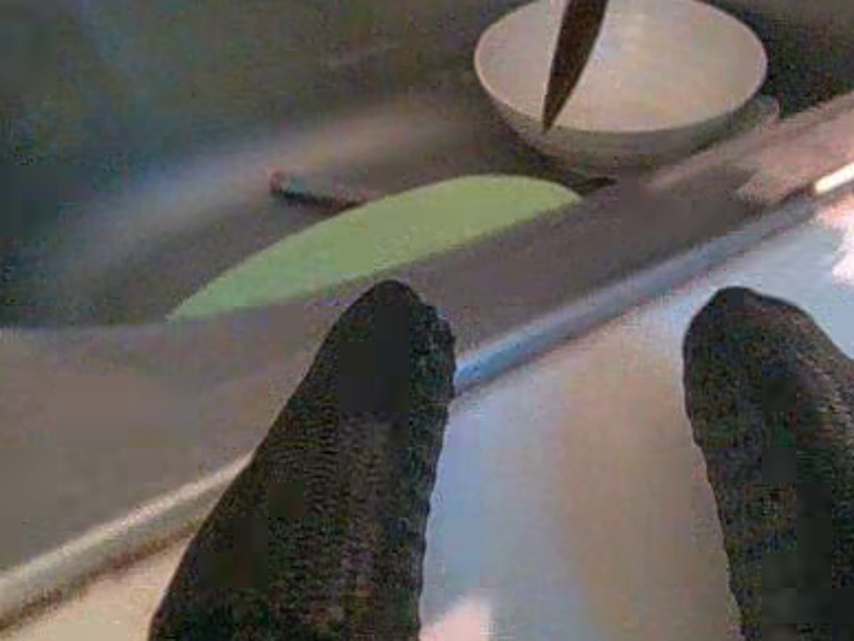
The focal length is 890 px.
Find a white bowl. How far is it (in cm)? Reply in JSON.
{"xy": [679, 62], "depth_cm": 51.0}
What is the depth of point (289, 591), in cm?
6.1
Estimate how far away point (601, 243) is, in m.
0.149
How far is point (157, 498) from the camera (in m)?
0.113
